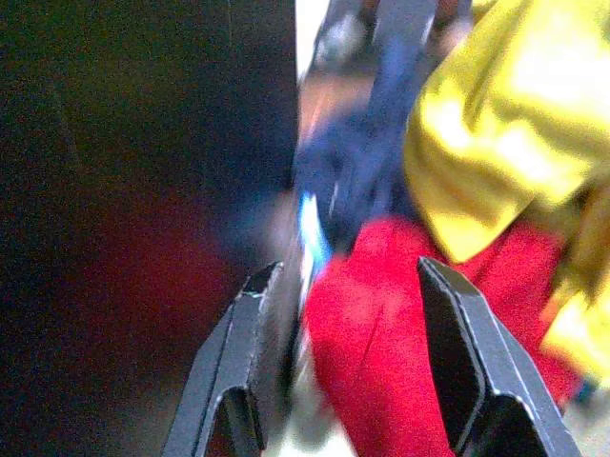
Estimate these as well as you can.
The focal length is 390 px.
the surface at column 554, row 441 depth (centimetres) ... 6.1
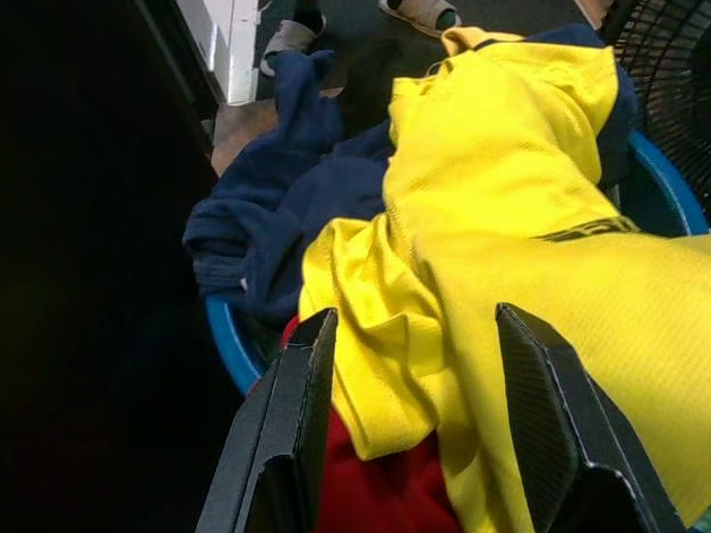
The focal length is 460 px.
the surface at column 185, row 82 depth (centimetres) ... 97.0
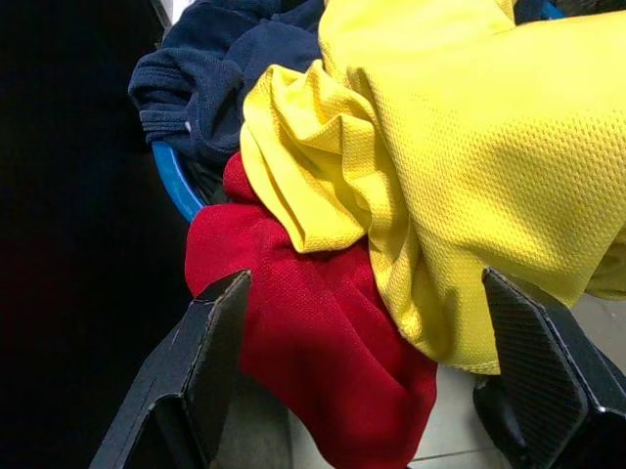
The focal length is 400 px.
the red garment seen at column 313, row 342 depth (centimetres) ... 17.3
